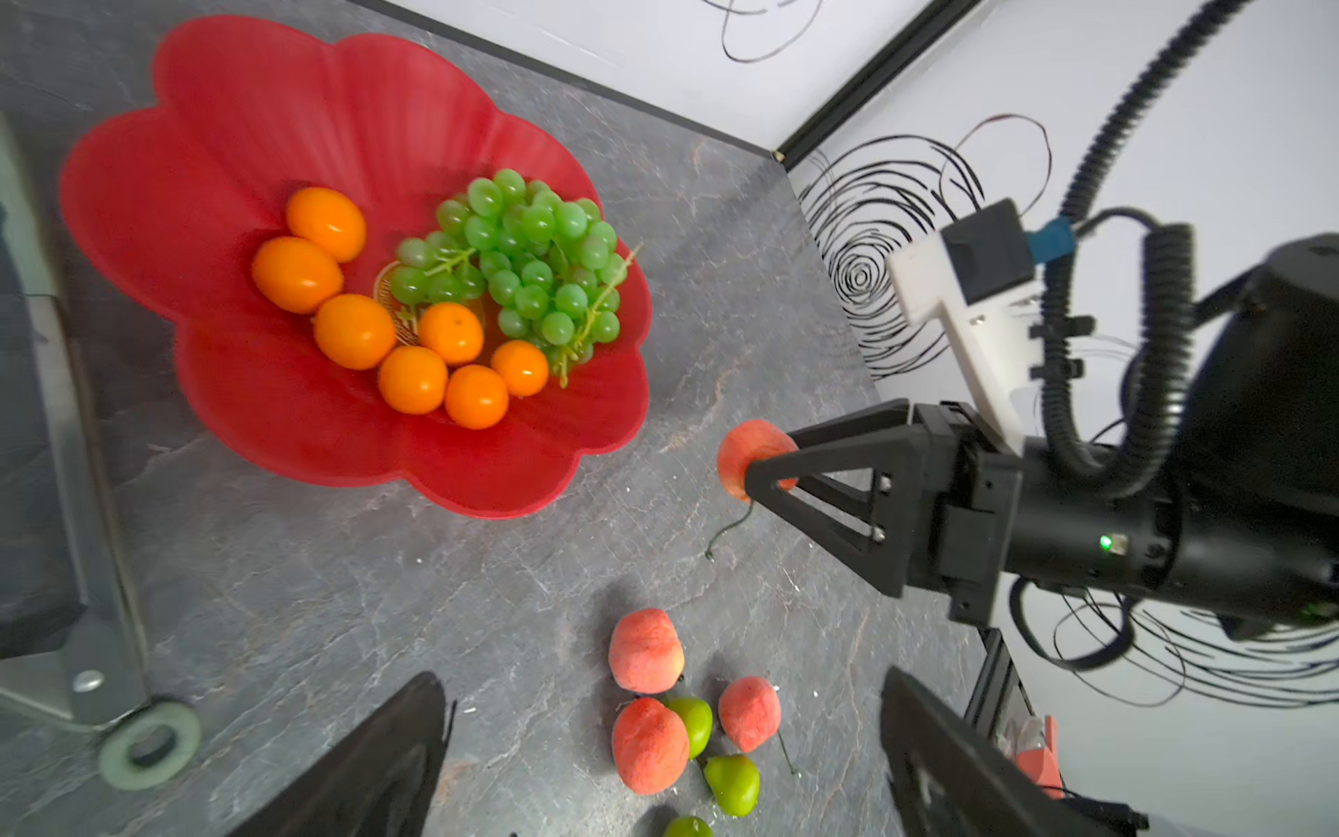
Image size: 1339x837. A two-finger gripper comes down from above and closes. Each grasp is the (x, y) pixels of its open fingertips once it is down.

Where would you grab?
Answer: [[577, 702], [667, 601]]

